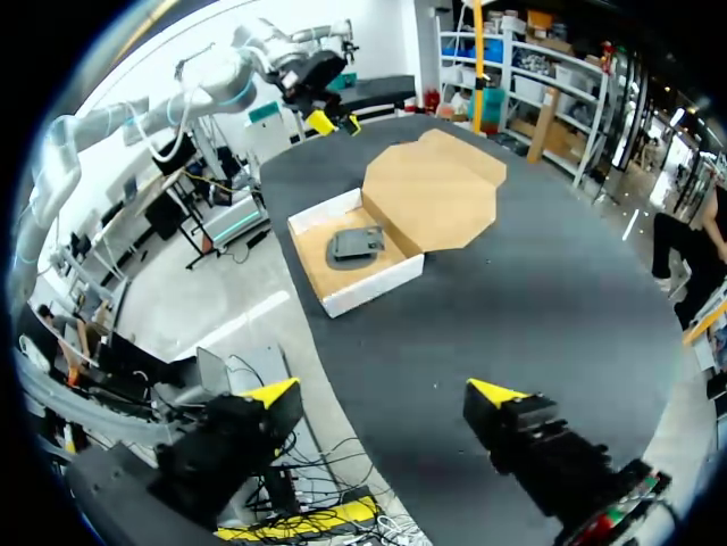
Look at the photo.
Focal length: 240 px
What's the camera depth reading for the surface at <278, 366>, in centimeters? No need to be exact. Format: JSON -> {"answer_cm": 97}
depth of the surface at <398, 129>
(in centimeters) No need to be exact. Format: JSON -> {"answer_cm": 69}
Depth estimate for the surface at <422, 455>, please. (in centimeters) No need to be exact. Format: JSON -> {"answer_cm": 21}
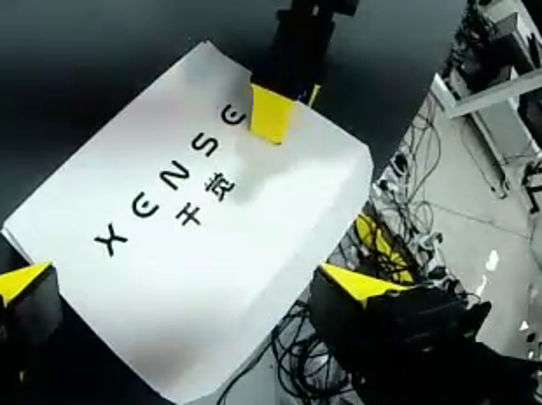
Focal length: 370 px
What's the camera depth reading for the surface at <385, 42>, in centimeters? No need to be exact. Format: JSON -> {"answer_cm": 38}
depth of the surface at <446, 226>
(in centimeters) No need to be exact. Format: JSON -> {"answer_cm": 154}
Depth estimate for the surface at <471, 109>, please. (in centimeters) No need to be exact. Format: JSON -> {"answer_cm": 145}
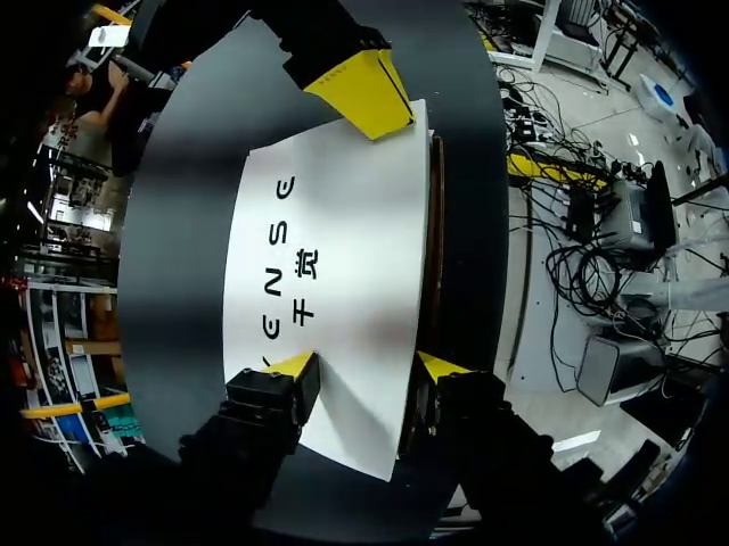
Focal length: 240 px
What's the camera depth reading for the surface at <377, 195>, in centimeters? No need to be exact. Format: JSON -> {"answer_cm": 10}
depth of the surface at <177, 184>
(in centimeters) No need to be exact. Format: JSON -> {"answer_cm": 25}
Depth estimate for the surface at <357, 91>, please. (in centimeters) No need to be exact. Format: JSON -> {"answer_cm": 7}
